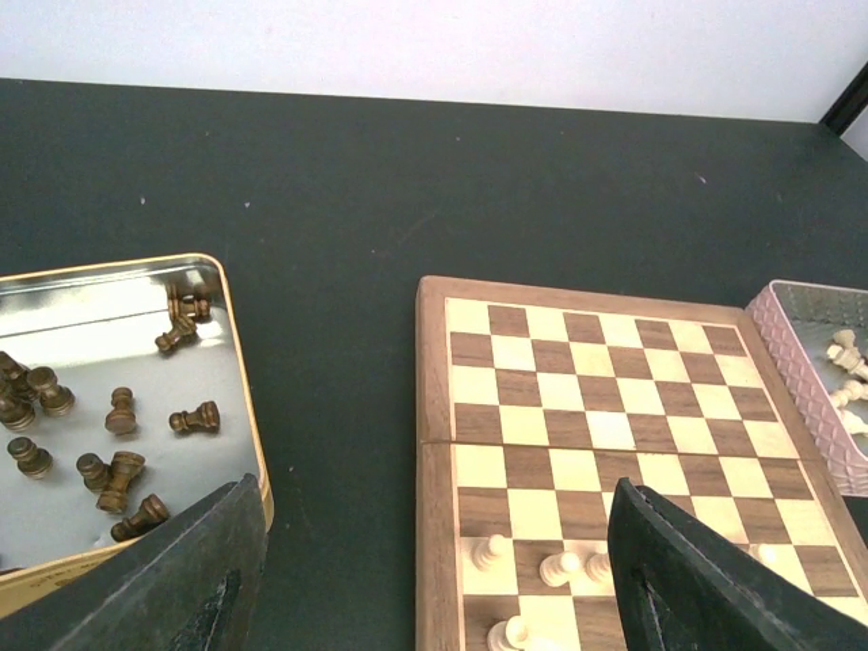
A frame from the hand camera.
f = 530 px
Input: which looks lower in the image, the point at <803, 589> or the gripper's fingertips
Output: The point at <803, 589>
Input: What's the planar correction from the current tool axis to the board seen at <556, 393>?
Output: Right by 7.9 centimeters / down by 12.9 centimeters
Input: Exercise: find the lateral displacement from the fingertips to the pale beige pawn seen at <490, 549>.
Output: Right by 2.6 centimeters
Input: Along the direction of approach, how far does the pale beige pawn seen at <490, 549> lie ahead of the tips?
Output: 12.8 centimeters
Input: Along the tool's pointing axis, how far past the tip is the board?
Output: 24.3 centimeters
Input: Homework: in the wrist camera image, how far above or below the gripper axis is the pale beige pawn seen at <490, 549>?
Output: Down by 15.2 centimeters
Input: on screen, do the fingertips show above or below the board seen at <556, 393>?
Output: Below
